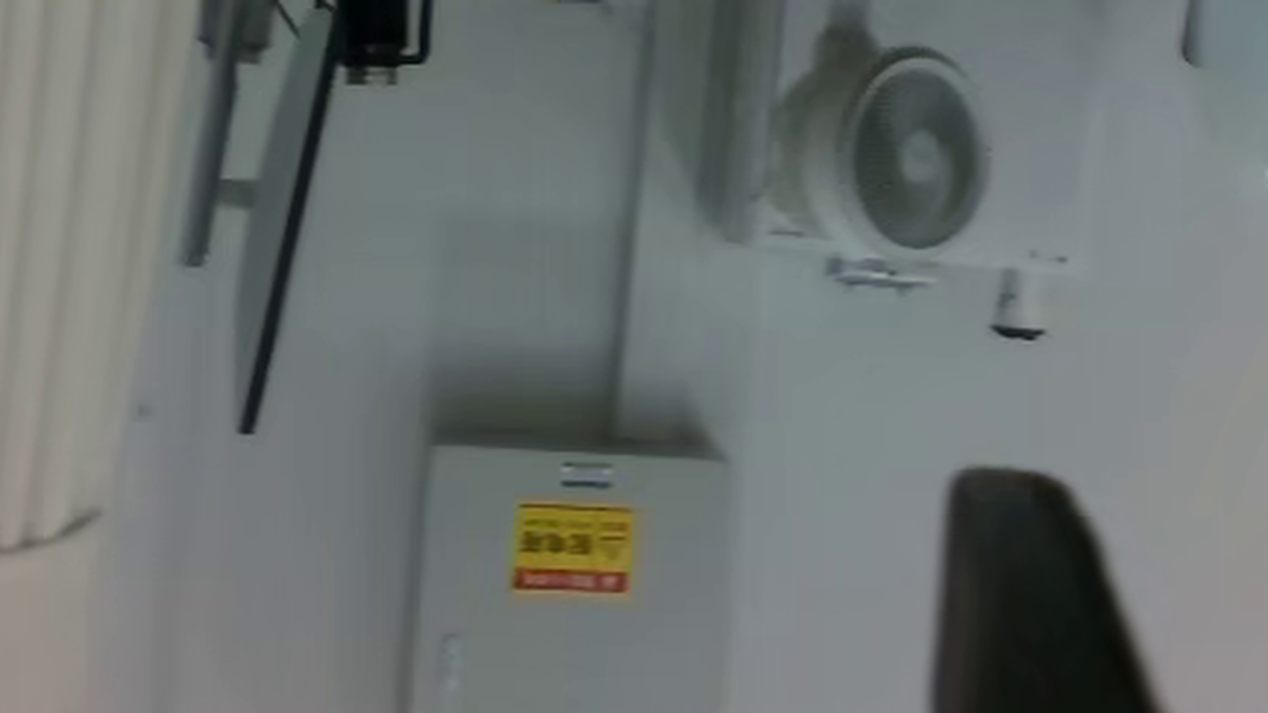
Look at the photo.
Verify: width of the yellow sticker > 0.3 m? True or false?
False.
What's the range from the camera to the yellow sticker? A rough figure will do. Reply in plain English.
Roughly 2.3 m from the viewpoint.
